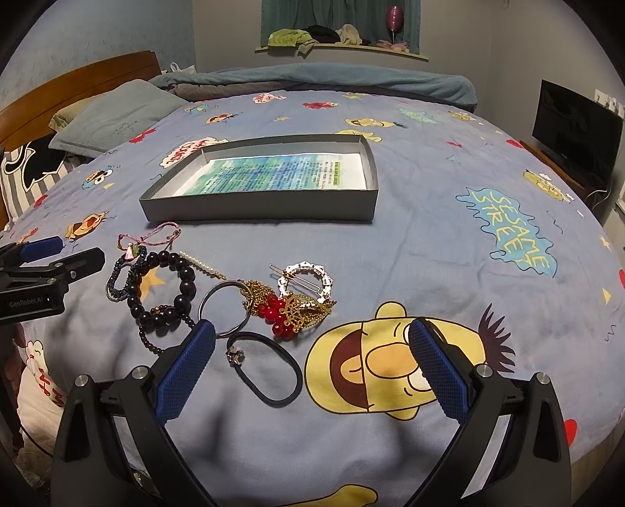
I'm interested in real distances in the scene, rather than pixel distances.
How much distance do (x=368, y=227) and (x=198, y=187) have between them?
260mm

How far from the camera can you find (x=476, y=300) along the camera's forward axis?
159mm

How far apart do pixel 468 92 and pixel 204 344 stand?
1391 mm

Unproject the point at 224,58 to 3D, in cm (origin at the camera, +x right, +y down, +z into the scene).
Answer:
(-83.7, -194.7, 166.1)

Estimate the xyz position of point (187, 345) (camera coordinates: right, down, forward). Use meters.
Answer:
(-0.047, 0.035, 0.080)

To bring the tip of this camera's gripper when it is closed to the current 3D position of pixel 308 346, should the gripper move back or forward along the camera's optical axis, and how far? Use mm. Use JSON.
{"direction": "forward", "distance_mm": 26}

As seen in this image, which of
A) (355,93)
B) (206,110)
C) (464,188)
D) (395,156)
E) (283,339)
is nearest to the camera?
(283,339)

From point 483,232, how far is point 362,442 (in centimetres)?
24.7

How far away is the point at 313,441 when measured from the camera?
11.8cm

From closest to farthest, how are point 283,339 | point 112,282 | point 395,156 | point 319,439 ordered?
point 319,439 → point 283,339 → point 112,282 → point 395,156

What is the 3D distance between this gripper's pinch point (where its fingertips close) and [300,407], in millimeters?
62

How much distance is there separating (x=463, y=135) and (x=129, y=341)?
795 mm

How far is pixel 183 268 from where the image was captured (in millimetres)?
196

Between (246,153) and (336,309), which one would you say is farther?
(246,153)

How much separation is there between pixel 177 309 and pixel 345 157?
319mm

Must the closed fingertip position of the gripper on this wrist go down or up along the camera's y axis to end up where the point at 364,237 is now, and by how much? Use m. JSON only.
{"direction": "up", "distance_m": 0.053}

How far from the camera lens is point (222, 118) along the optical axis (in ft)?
2.159

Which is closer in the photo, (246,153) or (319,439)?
(319,439)

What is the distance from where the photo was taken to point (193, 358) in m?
0.081

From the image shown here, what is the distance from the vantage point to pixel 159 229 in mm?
260

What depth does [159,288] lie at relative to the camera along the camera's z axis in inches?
7.85

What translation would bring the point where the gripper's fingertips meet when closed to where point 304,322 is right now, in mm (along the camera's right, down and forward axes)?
(-4, 9, 29)

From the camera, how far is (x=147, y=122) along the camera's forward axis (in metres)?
0.718

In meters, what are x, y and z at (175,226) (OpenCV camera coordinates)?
(-0.160, -0.034, 0.257)

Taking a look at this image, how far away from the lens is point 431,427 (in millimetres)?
112

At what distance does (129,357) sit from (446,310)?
0.881 feet

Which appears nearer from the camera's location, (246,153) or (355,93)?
(246,153)
